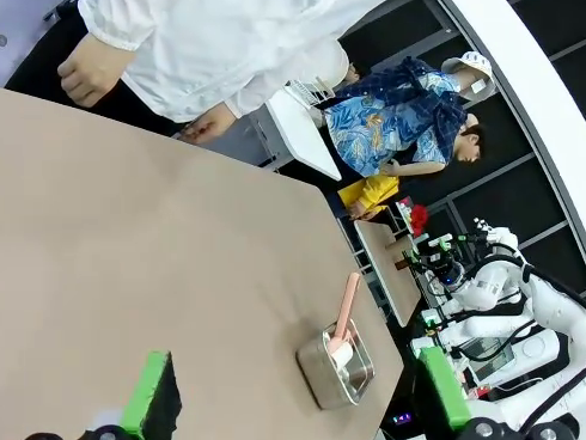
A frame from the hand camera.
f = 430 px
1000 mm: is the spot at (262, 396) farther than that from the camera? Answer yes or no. No
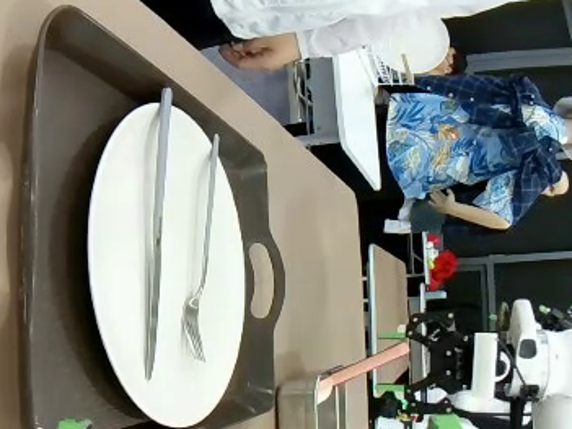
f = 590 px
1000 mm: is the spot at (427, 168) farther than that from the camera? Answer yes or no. Yes
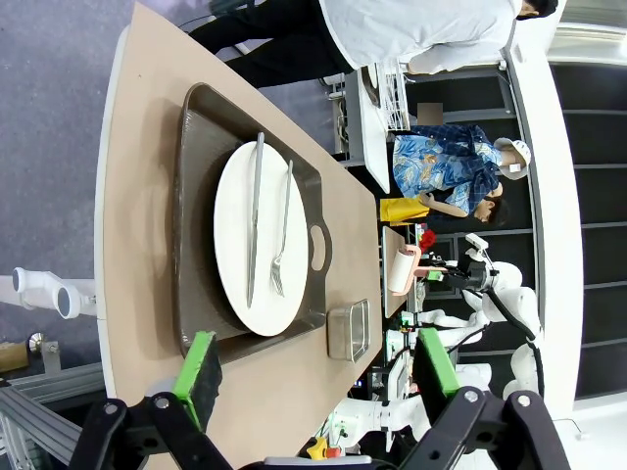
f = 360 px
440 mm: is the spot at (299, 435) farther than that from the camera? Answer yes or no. Yes
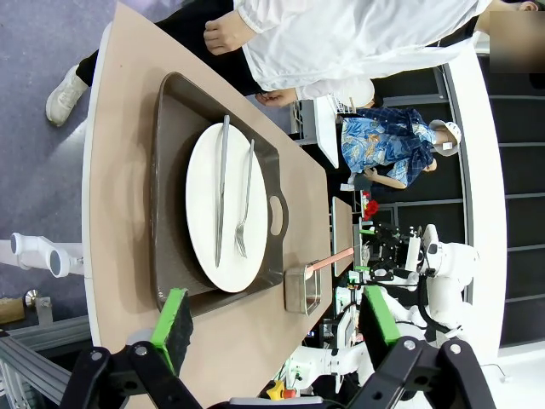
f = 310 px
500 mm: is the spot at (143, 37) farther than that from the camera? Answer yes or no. No
